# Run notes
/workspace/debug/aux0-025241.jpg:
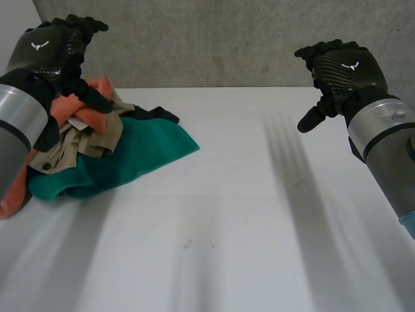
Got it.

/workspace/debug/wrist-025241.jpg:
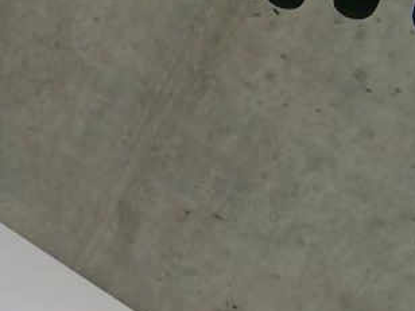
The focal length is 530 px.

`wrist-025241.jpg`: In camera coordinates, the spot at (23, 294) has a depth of 23 inches.
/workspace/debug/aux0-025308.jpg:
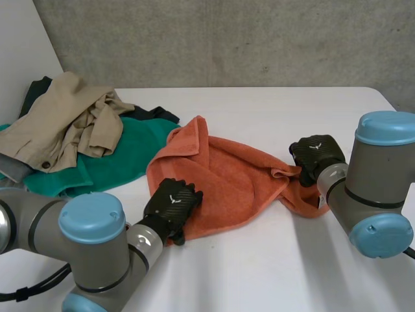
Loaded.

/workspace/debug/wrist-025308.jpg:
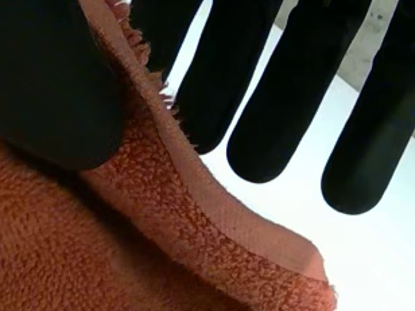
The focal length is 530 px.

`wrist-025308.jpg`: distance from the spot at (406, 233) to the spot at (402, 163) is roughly 6 inches
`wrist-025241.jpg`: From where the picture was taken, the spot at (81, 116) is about 29 inches away.
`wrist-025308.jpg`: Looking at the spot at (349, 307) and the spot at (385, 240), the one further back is the spot at (385, 240).
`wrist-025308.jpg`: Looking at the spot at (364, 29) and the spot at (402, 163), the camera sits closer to the spot at (402, 163).
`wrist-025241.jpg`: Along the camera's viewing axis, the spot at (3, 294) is 22 inches out.
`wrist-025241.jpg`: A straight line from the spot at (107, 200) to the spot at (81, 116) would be 5 inches long.
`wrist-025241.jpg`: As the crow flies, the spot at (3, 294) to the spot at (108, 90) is 12 inches.
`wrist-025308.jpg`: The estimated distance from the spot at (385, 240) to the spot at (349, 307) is 4 inches.
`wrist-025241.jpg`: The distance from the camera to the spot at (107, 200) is 28 inches.
